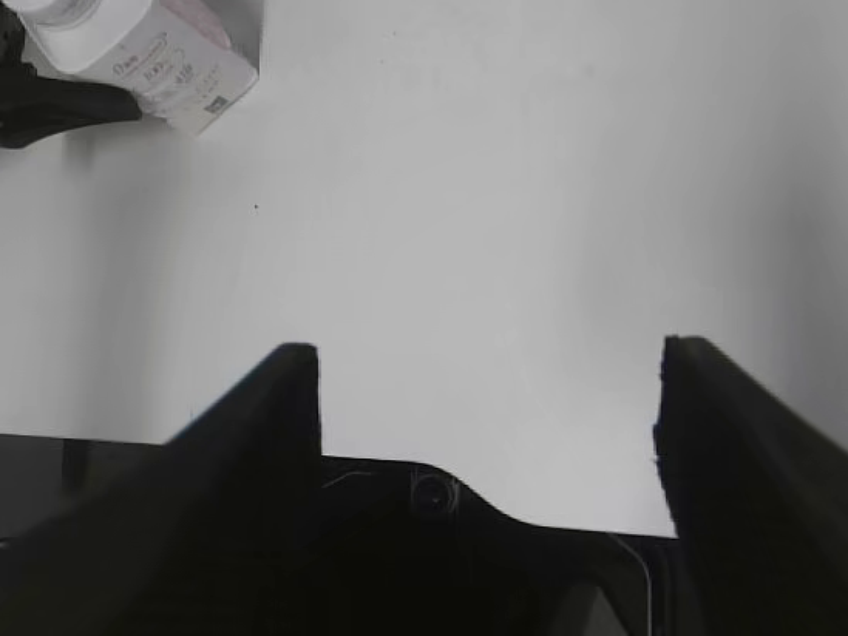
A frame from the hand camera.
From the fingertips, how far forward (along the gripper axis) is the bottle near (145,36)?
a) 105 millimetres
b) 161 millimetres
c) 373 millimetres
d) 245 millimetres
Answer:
d
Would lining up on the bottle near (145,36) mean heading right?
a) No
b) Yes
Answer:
a
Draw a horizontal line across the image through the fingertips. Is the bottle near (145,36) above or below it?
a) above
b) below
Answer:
a
